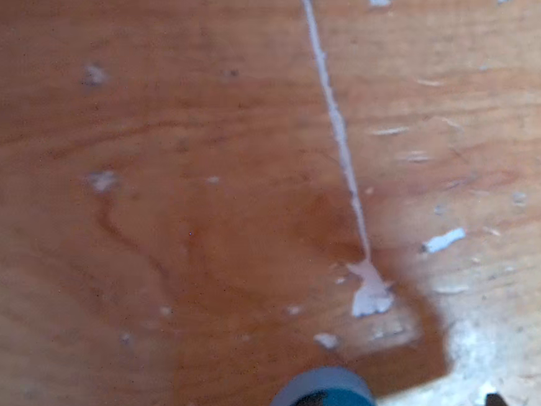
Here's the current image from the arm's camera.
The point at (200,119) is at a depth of 3.4 inches.
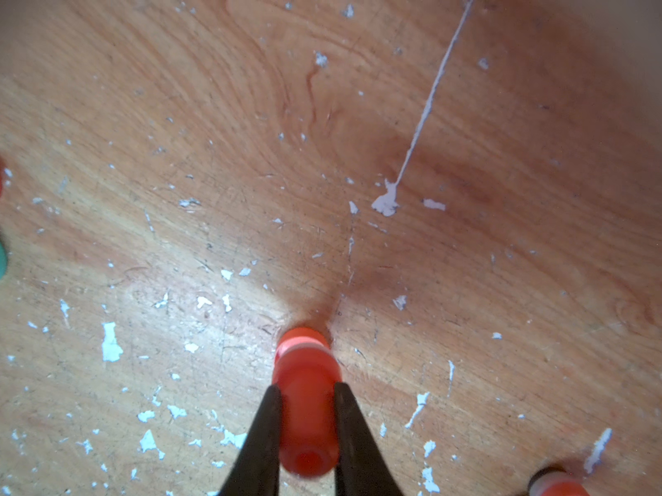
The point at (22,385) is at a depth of 4.9 inches.
